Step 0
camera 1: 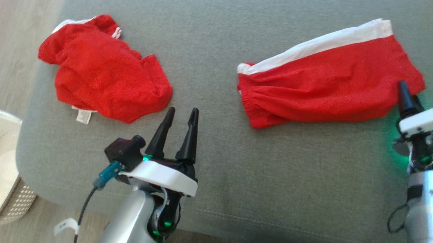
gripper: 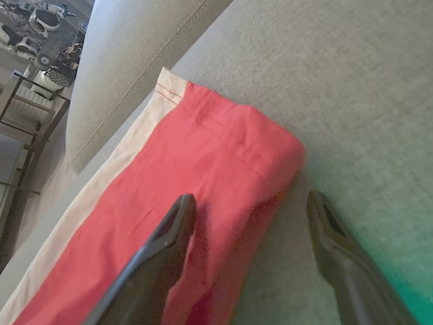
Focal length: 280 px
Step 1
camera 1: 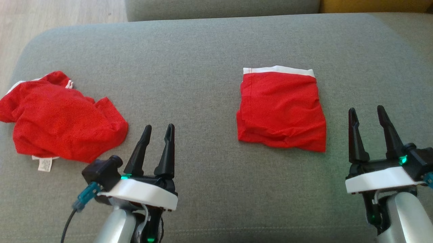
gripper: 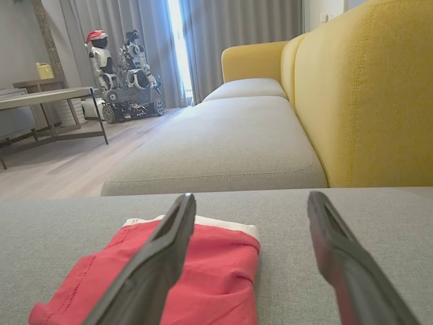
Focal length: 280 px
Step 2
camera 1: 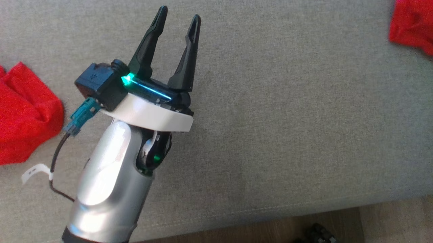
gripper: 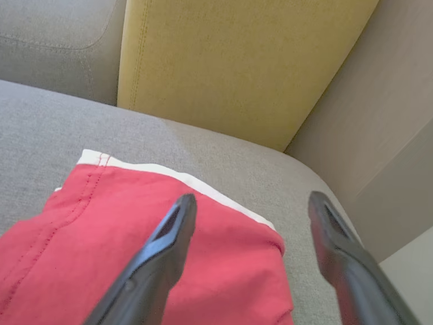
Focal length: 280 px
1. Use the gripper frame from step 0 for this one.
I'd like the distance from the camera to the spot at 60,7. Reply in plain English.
The camera is 2.866 m from the spot at 60,7.
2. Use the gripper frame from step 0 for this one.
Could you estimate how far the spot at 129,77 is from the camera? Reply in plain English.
I'd say 0.471 m.
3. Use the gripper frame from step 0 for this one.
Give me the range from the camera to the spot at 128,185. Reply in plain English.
About 0.180 m from the camera.
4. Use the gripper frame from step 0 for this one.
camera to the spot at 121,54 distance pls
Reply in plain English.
0.493 m or so.
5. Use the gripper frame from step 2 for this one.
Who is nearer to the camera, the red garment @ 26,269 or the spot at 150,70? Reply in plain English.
Closer: the red garment @ 26,269
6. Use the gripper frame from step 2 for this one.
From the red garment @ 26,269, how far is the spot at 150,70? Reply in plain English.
Roughly 0.315 m.
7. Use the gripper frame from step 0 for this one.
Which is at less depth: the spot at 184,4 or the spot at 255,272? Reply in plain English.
Looks like the spot at 255,272.
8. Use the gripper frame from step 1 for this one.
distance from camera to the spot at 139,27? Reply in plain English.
Roughly 3.666 m from the viewpoint.
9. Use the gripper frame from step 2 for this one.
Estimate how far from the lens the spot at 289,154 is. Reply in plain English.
Somewhere near 0.517 m.
